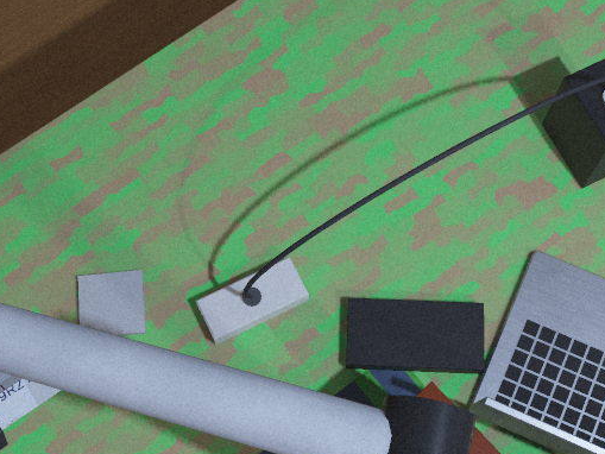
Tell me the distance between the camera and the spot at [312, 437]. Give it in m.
0.61
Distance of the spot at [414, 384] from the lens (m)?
1.22
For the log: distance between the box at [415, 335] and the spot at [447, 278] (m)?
0.09
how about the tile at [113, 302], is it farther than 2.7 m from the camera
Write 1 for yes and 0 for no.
0
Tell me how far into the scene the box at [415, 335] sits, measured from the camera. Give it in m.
1.21
